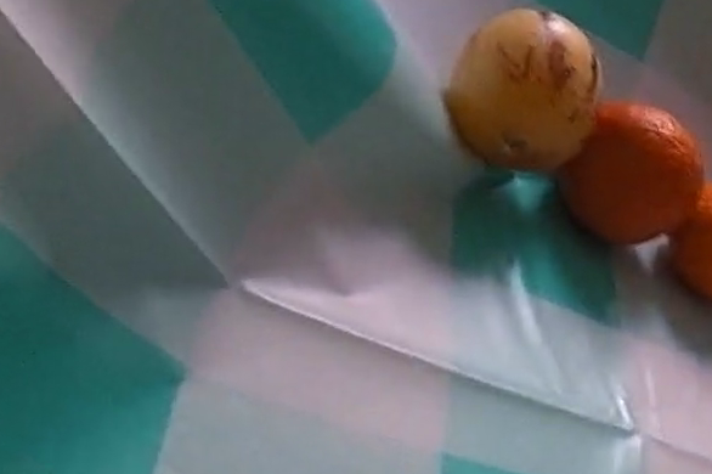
* **the yellow fruit near (x=521, y=96) est. width:** 1.6 inches
